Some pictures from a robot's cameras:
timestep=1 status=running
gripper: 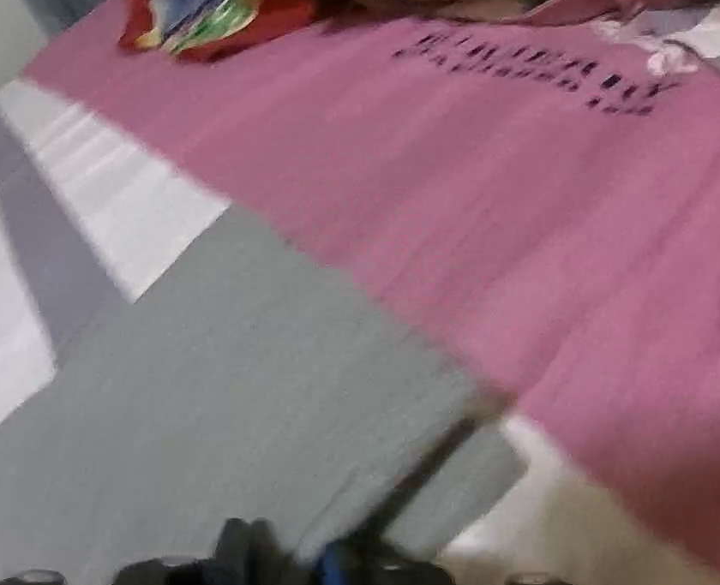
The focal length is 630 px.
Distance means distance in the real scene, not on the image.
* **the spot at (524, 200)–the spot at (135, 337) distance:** 16.3 cm
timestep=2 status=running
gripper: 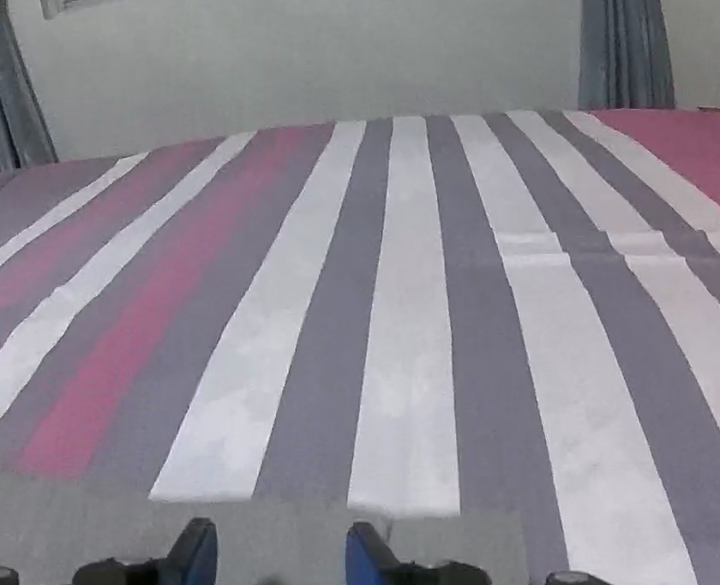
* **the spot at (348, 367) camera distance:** 40.7 cm
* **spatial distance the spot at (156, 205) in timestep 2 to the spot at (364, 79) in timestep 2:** 114.4 cm
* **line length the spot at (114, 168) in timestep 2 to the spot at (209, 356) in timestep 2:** 79.5 cm
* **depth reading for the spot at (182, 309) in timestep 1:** 25.3 cm
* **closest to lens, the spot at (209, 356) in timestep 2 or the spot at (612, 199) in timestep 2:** the spot at (209, 356) in timestep 2
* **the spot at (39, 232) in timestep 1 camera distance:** 38.6 cm
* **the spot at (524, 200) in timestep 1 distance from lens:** 22.4 cm
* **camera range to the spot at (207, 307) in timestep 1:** 24.6 cm
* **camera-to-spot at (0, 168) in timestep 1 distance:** 56.7 cm
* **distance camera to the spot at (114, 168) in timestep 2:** 109.7 cm
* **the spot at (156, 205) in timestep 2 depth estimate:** 81.0 cm
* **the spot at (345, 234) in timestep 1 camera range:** 24.9 cm
